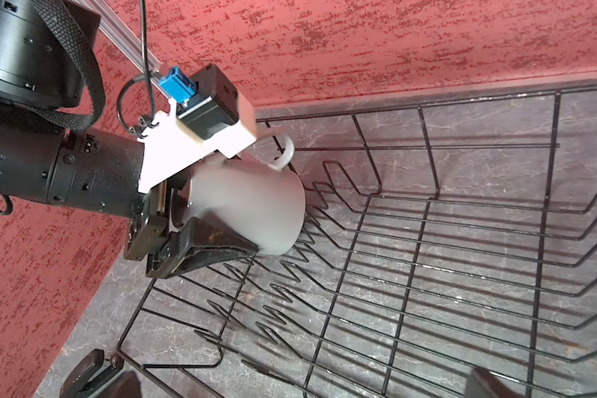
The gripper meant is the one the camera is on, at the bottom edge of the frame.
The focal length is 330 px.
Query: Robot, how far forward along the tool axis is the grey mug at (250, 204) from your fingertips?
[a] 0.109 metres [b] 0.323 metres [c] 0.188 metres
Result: [c] 0.188 metres
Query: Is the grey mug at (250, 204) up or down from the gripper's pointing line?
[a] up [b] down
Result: [b] down
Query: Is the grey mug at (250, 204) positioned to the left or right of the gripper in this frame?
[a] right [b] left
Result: [b] left
